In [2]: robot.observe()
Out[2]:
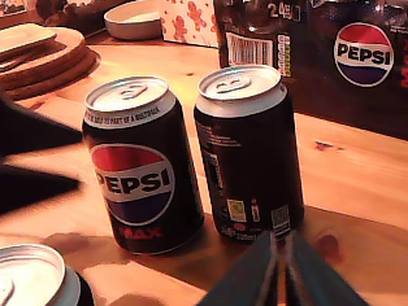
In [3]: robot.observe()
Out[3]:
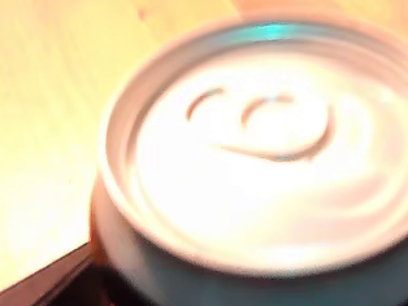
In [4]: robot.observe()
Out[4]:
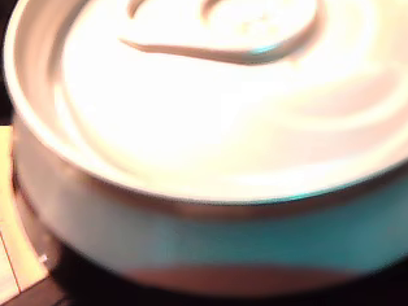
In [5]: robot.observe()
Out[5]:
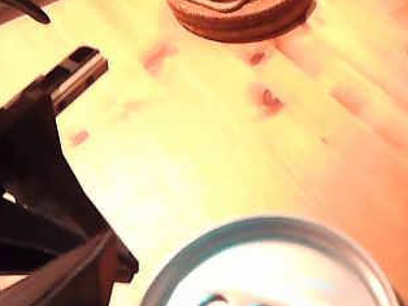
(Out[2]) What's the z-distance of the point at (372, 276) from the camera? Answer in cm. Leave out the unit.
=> 36.2
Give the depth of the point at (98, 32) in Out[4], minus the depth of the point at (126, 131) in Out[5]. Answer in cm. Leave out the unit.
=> -54.5
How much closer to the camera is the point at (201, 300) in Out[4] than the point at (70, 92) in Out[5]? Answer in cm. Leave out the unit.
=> 21.7
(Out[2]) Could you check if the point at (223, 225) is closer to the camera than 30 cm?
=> no
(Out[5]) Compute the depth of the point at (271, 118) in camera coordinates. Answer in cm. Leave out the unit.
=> 61.2
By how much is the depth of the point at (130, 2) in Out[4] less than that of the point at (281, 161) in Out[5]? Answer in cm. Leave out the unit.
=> 48.1
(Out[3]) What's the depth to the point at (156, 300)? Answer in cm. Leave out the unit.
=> 8.7
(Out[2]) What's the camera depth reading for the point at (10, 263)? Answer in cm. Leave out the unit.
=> 25.0
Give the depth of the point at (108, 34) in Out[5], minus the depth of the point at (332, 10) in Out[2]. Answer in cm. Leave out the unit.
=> 25.5
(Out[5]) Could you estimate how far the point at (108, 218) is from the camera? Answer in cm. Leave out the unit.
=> 56.5
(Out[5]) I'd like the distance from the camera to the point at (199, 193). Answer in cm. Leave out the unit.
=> 56.5
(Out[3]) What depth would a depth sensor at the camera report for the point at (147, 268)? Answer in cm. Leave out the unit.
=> 8.8
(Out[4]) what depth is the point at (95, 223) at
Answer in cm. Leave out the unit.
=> 7.4
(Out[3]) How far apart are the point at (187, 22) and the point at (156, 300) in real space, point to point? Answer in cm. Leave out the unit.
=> 23.0
